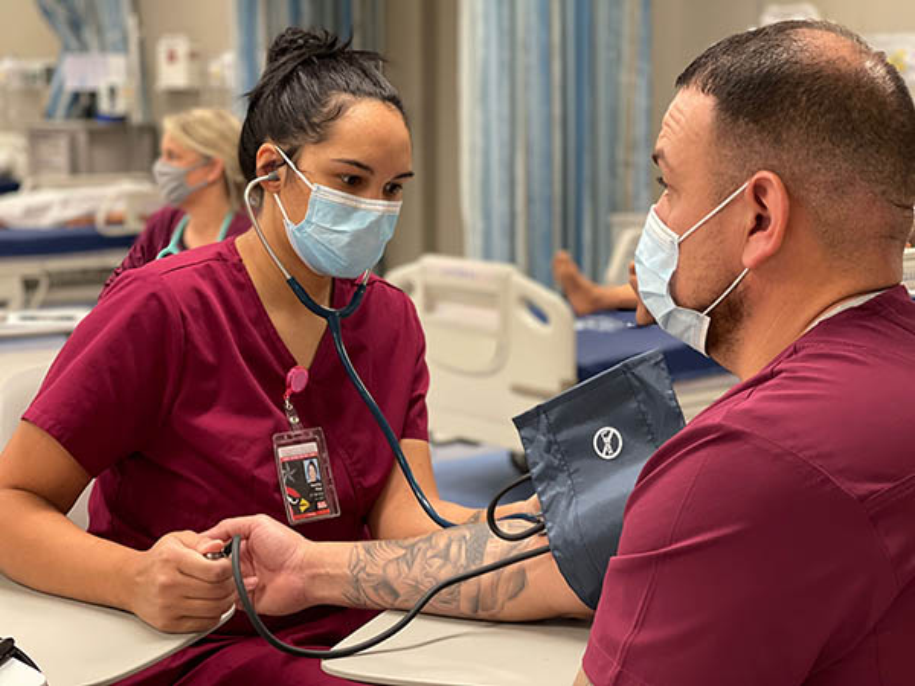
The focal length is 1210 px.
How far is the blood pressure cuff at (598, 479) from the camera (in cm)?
133.8
